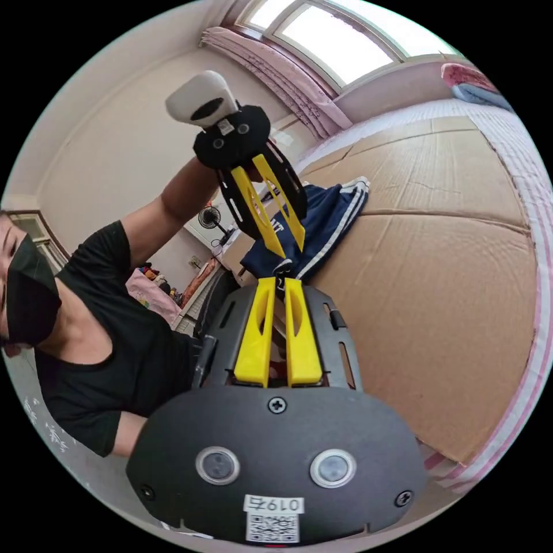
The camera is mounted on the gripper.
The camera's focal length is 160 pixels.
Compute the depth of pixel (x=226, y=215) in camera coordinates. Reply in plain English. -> Approximately 4.455 m.
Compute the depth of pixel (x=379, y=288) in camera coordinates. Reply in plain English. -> Around 0.523 m.
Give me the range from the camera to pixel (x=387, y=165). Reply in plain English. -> I'd say 0.866 m.
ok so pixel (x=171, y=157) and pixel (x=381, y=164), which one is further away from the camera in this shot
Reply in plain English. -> pixel (x=171, y=157)
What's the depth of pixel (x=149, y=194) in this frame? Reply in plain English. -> About 3.687 m.
